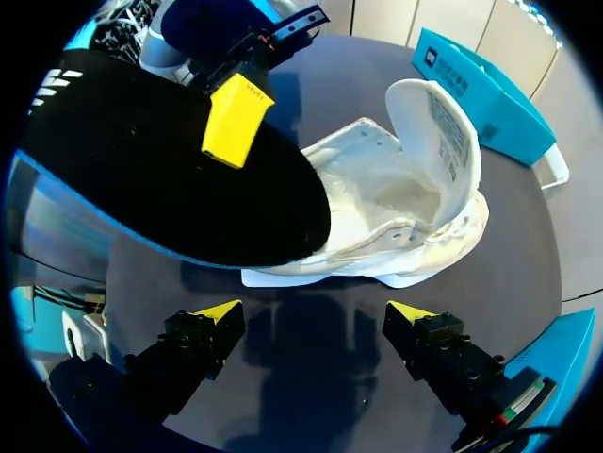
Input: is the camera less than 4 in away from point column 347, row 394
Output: Nope
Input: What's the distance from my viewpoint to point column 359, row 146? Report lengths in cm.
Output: 12.6 cm
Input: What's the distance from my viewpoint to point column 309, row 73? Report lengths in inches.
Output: 12.8 in
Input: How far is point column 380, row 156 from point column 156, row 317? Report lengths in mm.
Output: 298 mm
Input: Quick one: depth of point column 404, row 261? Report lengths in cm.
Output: 14.8 cm
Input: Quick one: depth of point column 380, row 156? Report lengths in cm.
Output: 12.8 cm
